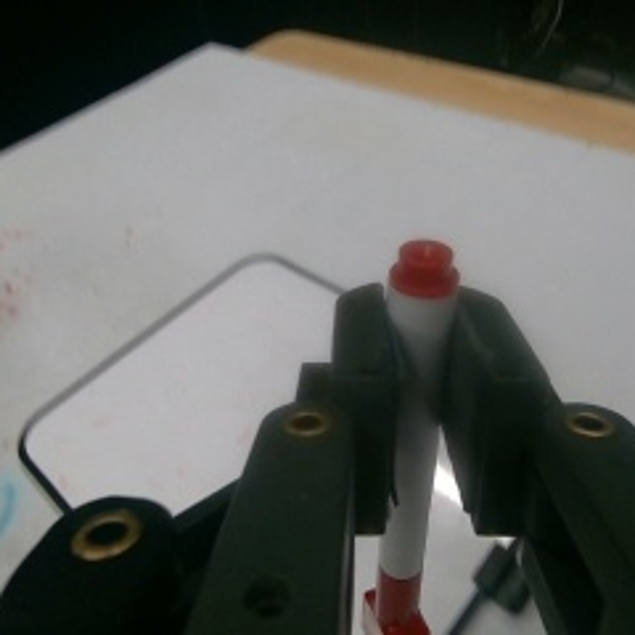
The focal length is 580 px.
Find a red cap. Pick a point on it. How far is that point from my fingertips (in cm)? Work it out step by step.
Where the fingertips would meet: at (412, 350), depth ≈ 11.2 cm
Red cap: at (424, 273), depth ≈ 9.0 cm
Forward = object depth - fingertip depth = 9.0 - 11.2 = -2.2 cm
Right of the fingertips ≈ 0.0 cm
Down from the fingertips ≈ -1.3 cm
Distance = sqrt(forward^2 + right^2 + down^2) = sqrt((-2.2)^2 + 0.0^2 + (-1.3)^2) = 2.6 cm
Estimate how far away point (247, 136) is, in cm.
43.6
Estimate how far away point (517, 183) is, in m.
0.35
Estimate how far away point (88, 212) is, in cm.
38.8
